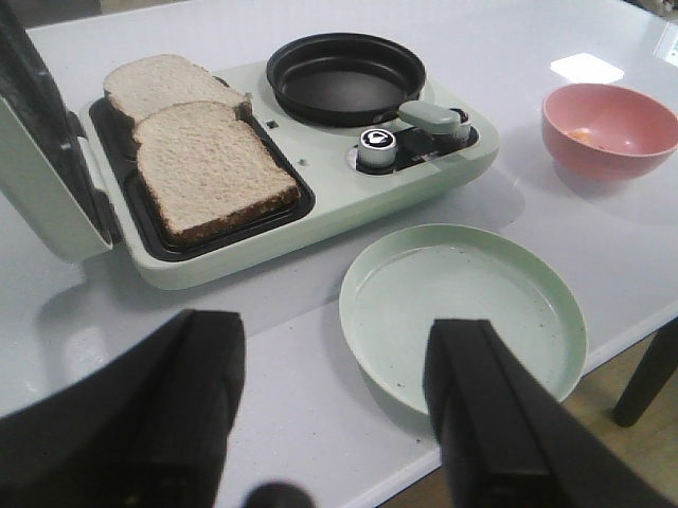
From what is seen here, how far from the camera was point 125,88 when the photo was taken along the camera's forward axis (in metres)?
0.504

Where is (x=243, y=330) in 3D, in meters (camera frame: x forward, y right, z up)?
(0.112, -0.021, -0.022)

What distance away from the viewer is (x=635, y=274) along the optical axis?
46.0 centimetres

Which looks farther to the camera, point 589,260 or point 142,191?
point 589,260

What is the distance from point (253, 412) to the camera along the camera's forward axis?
0.360 metres

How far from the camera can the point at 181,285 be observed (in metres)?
0.390

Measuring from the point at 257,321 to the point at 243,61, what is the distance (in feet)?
1.417

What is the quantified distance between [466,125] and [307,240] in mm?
186

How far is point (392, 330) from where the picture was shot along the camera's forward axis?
0.403 metres

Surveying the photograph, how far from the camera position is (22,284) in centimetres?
43.4

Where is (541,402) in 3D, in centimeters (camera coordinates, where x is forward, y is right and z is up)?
(8.5, 3.3, -2.8)

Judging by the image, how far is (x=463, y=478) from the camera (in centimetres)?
8.4

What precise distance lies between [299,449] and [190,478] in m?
0.290

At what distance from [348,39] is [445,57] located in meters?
0.193

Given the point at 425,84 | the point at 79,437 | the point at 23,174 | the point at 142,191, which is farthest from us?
the point at 425,84

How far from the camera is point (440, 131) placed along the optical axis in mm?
438

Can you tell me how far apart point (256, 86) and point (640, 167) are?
38.7cm

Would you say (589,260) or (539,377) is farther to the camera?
(589,260)

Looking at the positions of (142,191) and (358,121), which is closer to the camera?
(142,191)

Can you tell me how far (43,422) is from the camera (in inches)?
2.79

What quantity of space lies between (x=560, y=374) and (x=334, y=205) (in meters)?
0.210

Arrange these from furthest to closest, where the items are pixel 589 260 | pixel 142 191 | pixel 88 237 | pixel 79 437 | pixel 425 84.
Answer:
pixel 425 84 → pixel 589 260 → pixel 142 191 → pixel 88 237 → pixel 79 437

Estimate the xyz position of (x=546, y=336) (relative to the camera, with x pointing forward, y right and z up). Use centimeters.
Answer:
(40.4, 15.9, -8.2)
